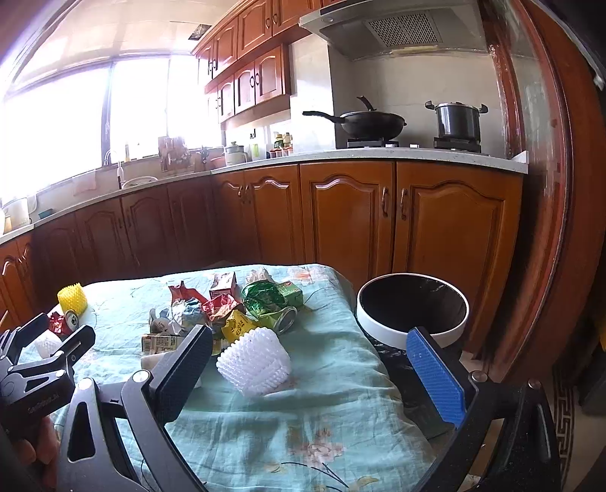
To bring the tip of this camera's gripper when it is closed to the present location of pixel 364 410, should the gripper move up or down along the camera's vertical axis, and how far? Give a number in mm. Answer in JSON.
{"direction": "down", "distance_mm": 122}

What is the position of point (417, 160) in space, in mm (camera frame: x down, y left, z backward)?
(-326, -366, -658)

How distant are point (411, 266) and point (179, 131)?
7.651ft

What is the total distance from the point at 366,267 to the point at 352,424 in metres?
0.807

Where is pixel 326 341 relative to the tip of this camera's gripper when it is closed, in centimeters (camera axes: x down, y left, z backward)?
(7.9, -2.6, -18.4)

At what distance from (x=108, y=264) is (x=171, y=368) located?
5.771 ft

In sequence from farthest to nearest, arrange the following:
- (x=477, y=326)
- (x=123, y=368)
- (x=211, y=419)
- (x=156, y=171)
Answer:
(x=156, y=171) → (x=477, y=326) → (x=123, y=368) → (x=211, y=419)

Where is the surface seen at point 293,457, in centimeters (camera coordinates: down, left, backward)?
(18.7, 1.3, -16.0)

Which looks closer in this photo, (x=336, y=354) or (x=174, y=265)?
(x=336, y=354)

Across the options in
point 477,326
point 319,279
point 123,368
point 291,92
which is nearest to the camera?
point 123,368

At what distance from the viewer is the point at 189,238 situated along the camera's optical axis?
5.356 feet

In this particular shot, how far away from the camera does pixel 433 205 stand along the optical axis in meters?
0.683

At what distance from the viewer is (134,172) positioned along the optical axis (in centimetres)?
150.2

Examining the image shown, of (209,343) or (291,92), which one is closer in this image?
(209,343)

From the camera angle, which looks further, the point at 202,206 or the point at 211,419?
the point at 202,206

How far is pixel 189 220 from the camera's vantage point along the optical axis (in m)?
1.598

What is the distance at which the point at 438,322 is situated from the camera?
0.401m

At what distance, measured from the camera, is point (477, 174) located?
540mm

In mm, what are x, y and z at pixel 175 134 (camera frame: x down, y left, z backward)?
(-1218, 1286, -1762)

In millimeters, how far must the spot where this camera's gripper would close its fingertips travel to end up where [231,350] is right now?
144

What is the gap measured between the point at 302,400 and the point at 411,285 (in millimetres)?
323

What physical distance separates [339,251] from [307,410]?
33.55 inches

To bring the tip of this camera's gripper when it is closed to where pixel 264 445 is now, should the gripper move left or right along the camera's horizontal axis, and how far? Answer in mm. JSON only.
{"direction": "left", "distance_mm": 43}

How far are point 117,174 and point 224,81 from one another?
1.219 m

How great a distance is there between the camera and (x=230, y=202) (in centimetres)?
150.4

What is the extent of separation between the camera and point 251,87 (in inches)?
53.36

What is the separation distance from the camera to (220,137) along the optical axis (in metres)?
2.125
